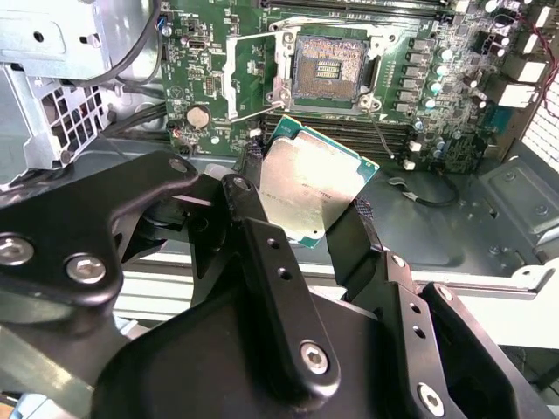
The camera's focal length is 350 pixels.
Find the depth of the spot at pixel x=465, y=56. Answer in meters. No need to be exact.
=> 0.28 m
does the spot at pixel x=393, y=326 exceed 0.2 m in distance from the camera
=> no
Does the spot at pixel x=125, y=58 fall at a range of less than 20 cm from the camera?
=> no
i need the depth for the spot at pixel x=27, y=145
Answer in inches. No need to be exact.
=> 10 in
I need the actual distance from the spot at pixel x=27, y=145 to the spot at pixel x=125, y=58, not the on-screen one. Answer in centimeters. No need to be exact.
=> 10 cm
